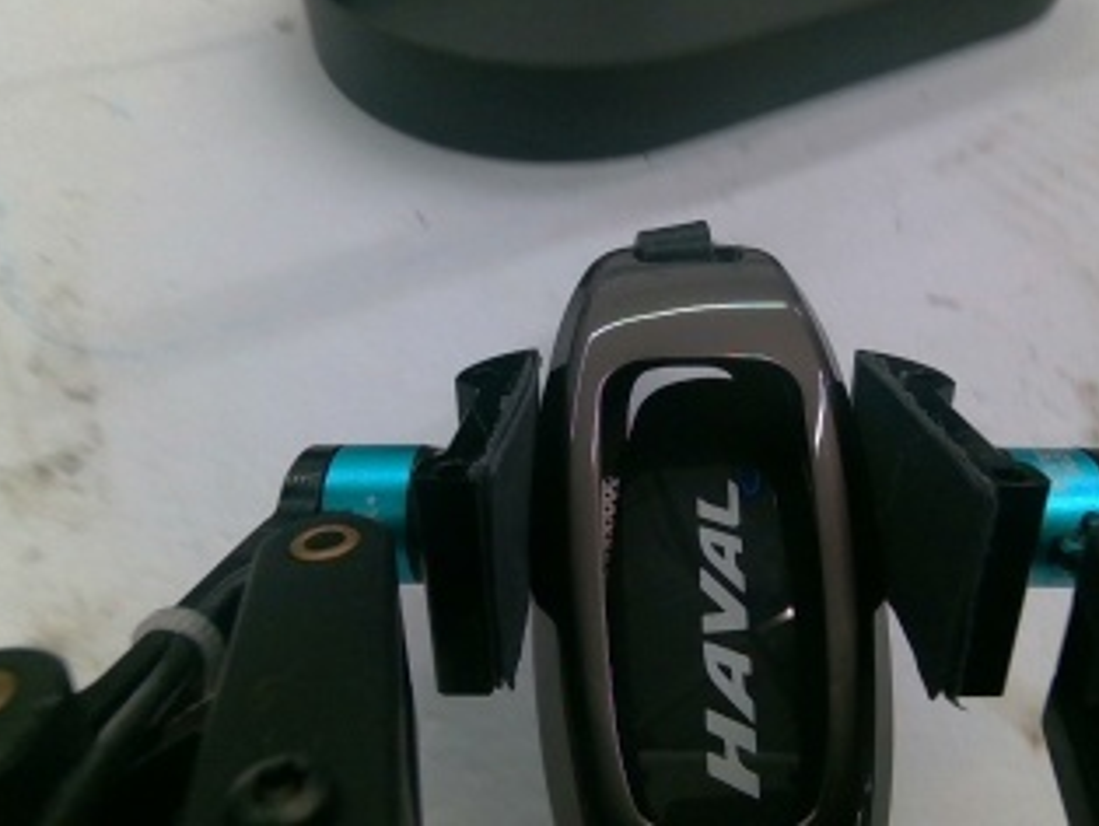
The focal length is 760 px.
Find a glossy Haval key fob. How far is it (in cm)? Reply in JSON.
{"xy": [708, 645], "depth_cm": 9.0}
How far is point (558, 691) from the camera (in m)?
0.091
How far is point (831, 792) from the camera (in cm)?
8.4
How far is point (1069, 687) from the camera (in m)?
0.073
